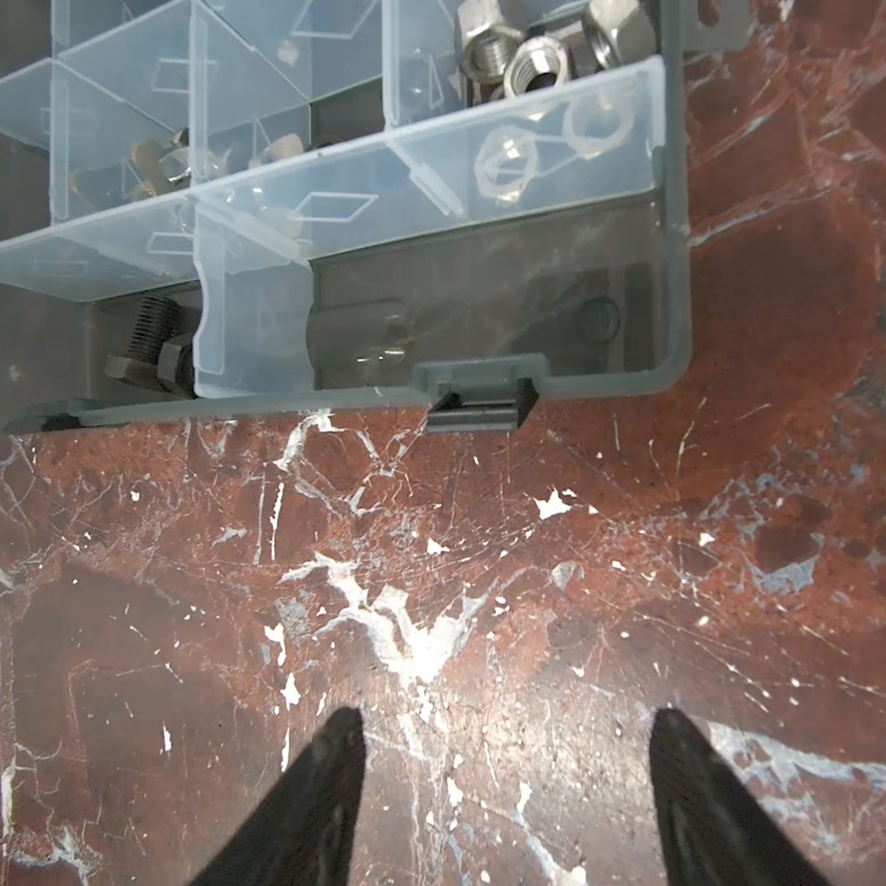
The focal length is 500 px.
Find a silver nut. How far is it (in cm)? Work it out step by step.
Location: (541, 66)
Opposite edges: (506, 72), (569, 55)
Size in the image = sqrt((569 - 506)^2 + (72 - 55)^2) = 65 px
Physical size ≈ 2.2 cm
Depth = focal length * physical size / size in the image = 500 * 2.2 / 65 = 16.9 cm
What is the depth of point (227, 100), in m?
0.174
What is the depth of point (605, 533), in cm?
17.3
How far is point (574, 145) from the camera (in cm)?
14.0
